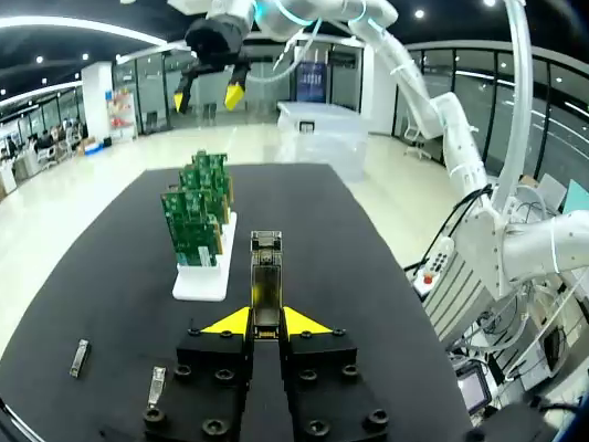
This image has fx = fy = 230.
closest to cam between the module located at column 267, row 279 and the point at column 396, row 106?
module located at column 267, row 279
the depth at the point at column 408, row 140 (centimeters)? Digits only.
484.8
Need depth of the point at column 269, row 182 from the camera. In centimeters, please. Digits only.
66.3
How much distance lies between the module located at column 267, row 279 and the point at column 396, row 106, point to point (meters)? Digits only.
6.085
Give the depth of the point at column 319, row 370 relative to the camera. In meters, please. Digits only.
0.067
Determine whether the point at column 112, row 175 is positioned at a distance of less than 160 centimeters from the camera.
No
